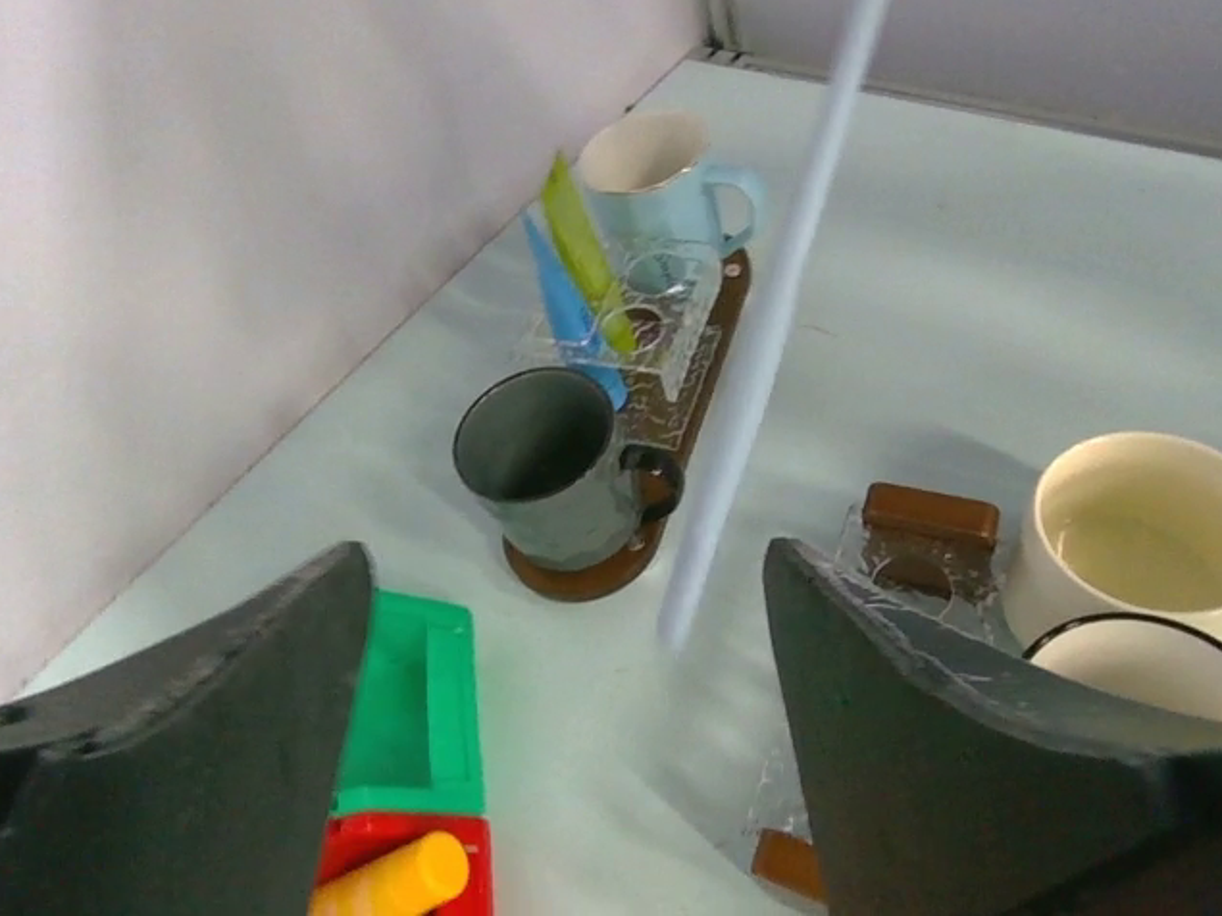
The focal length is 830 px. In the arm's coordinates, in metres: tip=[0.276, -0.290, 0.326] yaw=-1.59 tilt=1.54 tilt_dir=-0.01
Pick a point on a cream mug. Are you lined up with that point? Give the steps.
Cream mug: at (1153, 535)
Where the gripper would land if lowered straight down: (754, 857)
Offset right in the image ~ 0.204 m
Offset up in the image ~ 0.136 m
Image right, in the arm's axes = (cos(yaw), sin(yaw)) = (cos(-1.59), sin(-1.59)) = (-0.019, -1.000)
Image up, in the arm's axes = (-sin(yaw), cos(yaw)) = (1.000, -0.019)
Move = offset right * image right + offset up * image up = 0.204 * (-0.019, -1.000) + 0.136 * (1.000, -0.019) = (0.132, -0.207) m
Target = tip + move = (0.276, -0.290) + (0.132, -0.207) = (0.408, -0.497) m
Distance to move = sqrt(0.132**2 + (-0.207)**2) = 0.246 m
Lined up (within 0.02 m)? 0.246 >= 0.02, so no
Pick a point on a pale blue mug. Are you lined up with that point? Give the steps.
Pale blue mug: at (661, 203)
Where the gripper would land if lowered straight down: (754, 857)
Offset right in the image ~ -0.001 m
Offset up in the image ~ 0.352 m
Image right, in the arm's axes = (cos(yaw), sin(yaw)) = (cos(-1.59), sin(-1.59)) = (-0.019, -1.000)
Image up, in the arm's axes = (-sin(yaw), cos(yaw)) = (1.000, -0.019)
Move = offset right * image right + offset up * image up = -0.001 * (-0.019, -1.000) + 0.352 * (1.000, -0.019) = (0.352, -0.006) m
Target = tip + move = (0.276, -0.290) + (0.352, -0.006) = (0.628, -0.296) m
Distance to move = sqrt(0.352**2 + (-0.006)**2) = 0.352 m
Lined up (within 0.02 m)? 0.352 >= 0.02, so no
